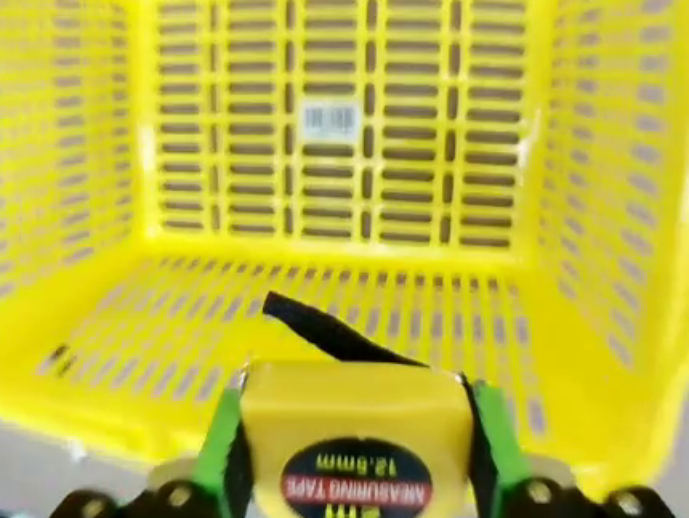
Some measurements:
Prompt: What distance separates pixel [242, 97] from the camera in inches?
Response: about 14.8 inches

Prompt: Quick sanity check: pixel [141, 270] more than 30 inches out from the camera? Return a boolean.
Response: false

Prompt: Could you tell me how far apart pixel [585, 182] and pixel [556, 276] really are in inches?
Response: about 2.6 inches

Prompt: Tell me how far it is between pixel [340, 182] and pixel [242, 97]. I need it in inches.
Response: about 3.4 inches

